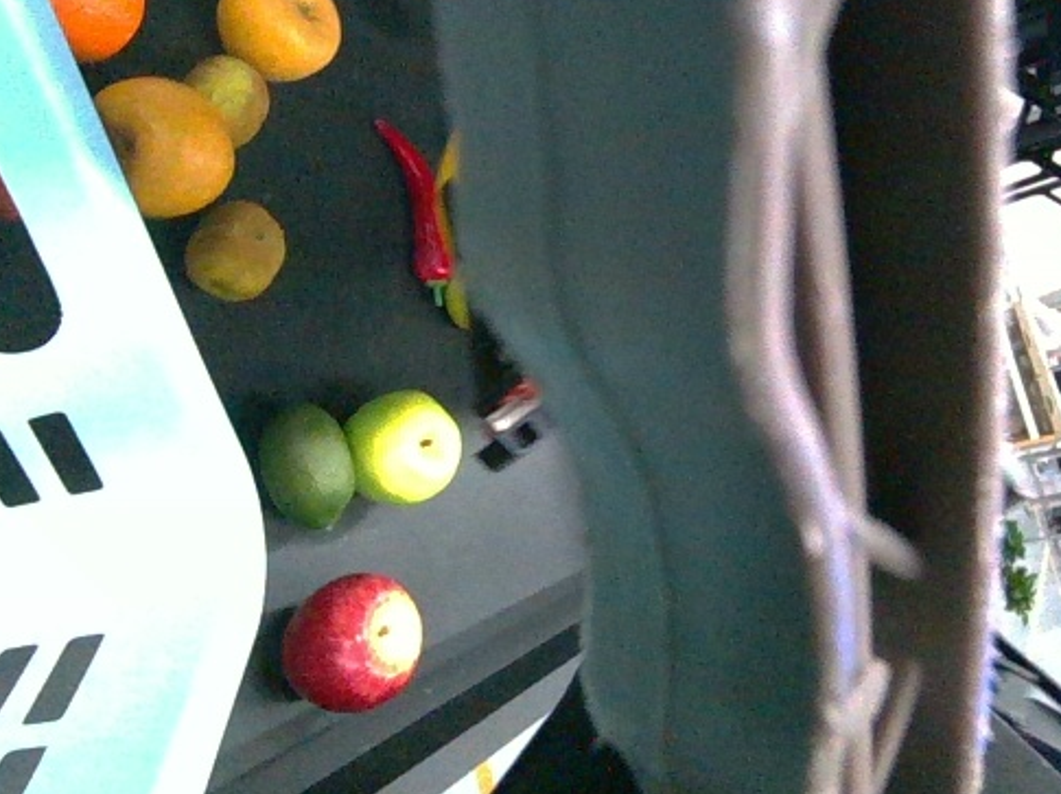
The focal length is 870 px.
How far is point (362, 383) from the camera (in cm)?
62.6
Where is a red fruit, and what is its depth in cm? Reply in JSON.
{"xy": [355, 633], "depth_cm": 50.0}
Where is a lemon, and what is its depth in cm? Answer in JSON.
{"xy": [239, 239], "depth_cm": 52.7}
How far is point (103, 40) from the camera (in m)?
0.479
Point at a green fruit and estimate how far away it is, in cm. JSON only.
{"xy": [307, 460], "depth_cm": 52.5}
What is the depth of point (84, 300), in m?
0.200
